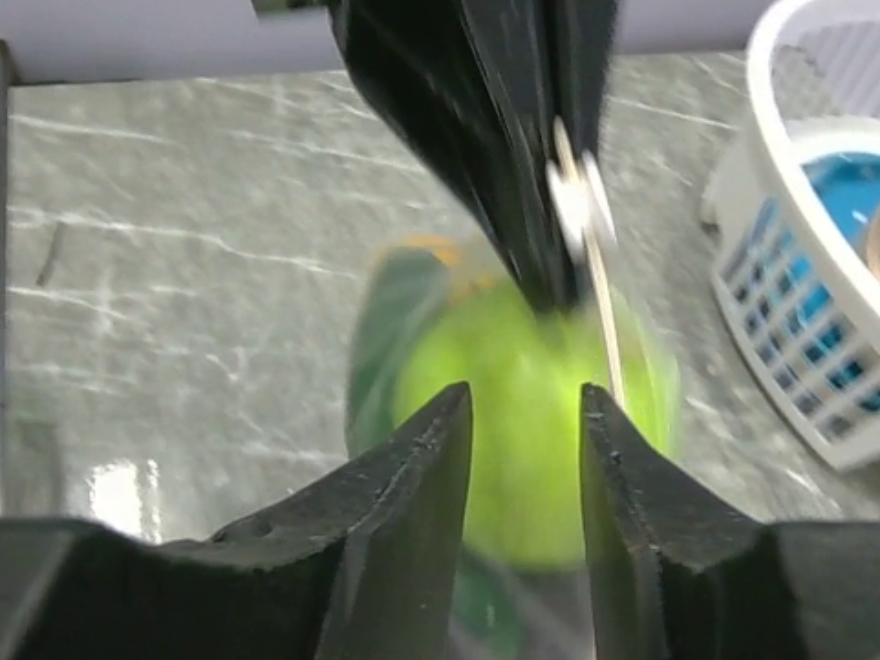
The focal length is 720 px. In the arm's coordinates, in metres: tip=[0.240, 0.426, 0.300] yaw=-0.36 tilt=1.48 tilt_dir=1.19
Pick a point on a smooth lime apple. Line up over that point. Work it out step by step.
Smooth lime apple: at (524, 362)
Going straight down, the gripper lands at: (506, 442)
Gap right in the image ≈ 0.002 m
Gap up in the image ≈ 0.016 m
Image right, in the arm's axes = (cos(yaw), sin(yaw)) = (cos(-0.36), sin(-0.36)) = (0.936, -0.352)
Image up, in the arm's axes = (-sin(yaw), cos(yaw)) = (0.352, 0.936)
Move = gap right · image right + gap up · image up = 0.002 · (0.936, -0.352) + 0.016 · (0.352, 0.936) = (0.008, 0.014) m
New position = tip + move = (0.240, 0.426) + (0.008, 0.014) = (0.248, 0.440) m
Length of the move = √(0.008² + 0.014²) = 0.016 m
Lined up before moving (within 0.02 m)? 0.016 < 0.02, so yes
